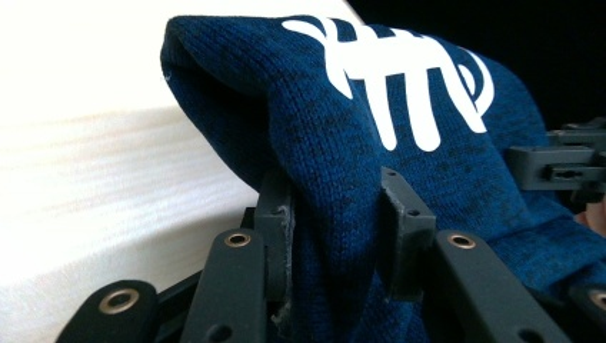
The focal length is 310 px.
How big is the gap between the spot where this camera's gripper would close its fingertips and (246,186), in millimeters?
100

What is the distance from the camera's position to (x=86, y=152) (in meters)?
0.17

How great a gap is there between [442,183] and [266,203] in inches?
2.92

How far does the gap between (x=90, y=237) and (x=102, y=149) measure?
0.05m

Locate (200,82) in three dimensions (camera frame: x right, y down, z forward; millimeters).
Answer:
(-35, -31, 107)

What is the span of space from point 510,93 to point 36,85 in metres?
0.28

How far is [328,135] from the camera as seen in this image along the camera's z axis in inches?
3.14

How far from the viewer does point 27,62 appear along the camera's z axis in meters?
0.18

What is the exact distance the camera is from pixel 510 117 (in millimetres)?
182

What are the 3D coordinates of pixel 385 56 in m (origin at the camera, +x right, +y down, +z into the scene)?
(0.032, -0.045, 0.119)

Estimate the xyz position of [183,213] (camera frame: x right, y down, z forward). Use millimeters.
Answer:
(-67, 24, 174)

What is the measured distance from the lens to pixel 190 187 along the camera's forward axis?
7.25 inches

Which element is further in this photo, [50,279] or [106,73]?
[106,73]

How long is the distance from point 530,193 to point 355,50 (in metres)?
0.14

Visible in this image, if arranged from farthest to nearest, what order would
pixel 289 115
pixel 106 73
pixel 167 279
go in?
pixel 106 73 > pixel 167 279 > pixel 289 115

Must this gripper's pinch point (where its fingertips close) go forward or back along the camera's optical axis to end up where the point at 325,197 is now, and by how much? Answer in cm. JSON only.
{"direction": "back", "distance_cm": 3.4}

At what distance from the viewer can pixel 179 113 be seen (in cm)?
20.7

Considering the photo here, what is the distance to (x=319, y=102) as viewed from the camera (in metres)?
0.08

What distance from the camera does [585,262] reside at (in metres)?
0.15

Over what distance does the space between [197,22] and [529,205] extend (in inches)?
7.38

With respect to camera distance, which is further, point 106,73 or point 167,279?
point 106,73

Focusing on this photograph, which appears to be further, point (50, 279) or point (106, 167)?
point (106, 167)

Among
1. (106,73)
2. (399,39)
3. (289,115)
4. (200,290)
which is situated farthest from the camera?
(106,73)

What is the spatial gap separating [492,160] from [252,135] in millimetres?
104

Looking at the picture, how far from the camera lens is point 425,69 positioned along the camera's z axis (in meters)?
0.13

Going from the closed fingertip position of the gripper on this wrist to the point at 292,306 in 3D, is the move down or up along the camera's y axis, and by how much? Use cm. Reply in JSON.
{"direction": "down", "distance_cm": 3.0}

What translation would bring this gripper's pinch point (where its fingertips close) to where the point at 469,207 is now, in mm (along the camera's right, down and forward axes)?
(56, 7, 9)
